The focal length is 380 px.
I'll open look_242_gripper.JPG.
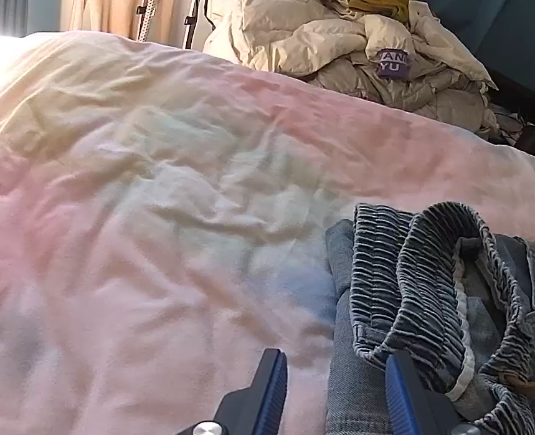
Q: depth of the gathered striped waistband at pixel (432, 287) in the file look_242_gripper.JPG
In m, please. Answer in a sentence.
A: The distance between the camera and the gathered striped waistband at pixel (432, 287) in the file look_242_gripper.JPG comes out to 0.224 m.
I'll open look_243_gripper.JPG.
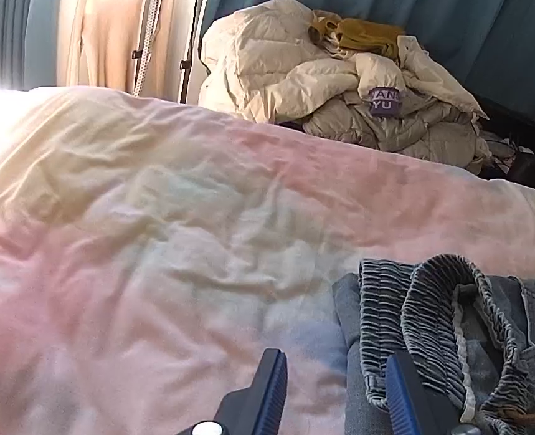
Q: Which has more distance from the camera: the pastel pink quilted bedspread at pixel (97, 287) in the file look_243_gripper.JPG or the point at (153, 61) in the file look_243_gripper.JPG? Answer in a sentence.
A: In terms of distance to the camera, between the point at (153, 61) in the file look_243_gripper.JPG and the pastel pink quilted bedspread at pixel (97, 287) in the file look_243_gripper.JPG the larger belongs to the point at (153, 61) in the file look_243_gripper.JPG.
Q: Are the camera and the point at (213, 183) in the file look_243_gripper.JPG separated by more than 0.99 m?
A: no
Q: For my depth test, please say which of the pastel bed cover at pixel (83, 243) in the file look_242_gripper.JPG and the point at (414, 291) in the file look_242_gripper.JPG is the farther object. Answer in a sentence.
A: Between the pastel bed cover at pixel (83, 243) in the file look_242_gripper.JPG and the point at (414, 291) in the file look_242_gripper.JPG, the greater distance from the camera belongs to the pastel bed cover at pixel (83, 243) in the file look_242_gripper.JPG.
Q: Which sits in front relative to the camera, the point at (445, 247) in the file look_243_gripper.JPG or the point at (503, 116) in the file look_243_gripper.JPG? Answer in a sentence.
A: Of the point at (445, 247) in the file look_243_gripper.JPG and the point at (503, 116) in the file look_243_gripper.JPG, the shallower in depth is the point at (445, 247) in the file look_243_gripper.JPG.
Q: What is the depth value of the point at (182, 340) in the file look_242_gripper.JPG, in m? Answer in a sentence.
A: As far as I can tell, the point at (182, 340) in the file look_242_gripper.JPG is 0.224 m from the camera.
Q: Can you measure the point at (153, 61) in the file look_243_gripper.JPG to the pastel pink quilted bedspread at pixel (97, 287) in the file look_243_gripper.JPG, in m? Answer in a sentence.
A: The distance separating the point at (153, 61) in the file look_243_gripper.JPG and the pastel pink quilted bedspread at pixel (97, 287) in the file look_243_gripper.JPG is roughly 1.217 m.
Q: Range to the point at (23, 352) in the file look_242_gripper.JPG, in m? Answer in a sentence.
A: The camera is separated from the point at (23, 352) in the file look_242_gripper.JPG by 0.181 m.
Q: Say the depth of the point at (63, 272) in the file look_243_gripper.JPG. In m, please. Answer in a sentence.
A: The camera sees the point at (63, 272) in the file look_243_gripper.JPG at a depth of 0.274 m.
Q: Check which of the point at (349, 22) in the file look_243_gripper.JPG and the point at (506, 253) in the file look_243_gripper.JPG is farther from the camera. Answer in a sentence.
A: Out of the point at (349, 22) in the file look_243_gripper.JPG and the point at (506, 253) in the file look_243_gripper.JPG, the one further from the camera is the point at (349, 22) in the file look_243_gripper.JPG.
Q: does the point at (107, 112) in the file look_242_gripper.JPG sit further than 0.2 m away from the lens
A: yes
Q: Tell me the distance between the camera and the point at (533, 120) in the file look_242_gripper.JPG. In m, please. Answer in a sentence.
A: The picture puts the point at (533, 120) in the file look_242_gripper.JPG at a depth of 1.448 m.
